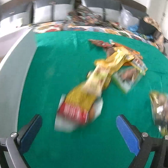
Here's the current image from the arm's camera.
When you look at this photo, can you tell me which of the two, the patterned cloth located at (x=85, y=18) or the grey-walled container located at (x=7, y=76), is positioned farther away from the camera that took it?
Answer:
It's the patterned cloth.
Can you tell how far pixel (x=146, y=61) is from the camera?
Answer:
Close to 37.2 centimetres.
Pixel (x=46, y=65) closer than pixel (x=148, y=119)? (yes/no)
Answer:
No.
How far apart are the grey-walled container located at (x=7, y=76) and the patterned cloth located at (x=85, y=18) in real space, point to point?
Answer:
I get 100.9 centimetres.
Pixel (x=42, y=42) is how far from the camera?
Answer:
I'd say 38.3 centimetres.
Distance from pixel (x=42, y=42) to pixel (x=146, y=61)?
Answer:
Close to 52.4 centimetres.
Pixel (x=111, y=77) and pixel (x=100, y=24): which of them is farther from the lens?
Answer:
Pixel (x=100, y=24) is further.
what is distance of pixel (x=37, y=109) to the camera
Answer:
Roughly 17.8 centimetres.
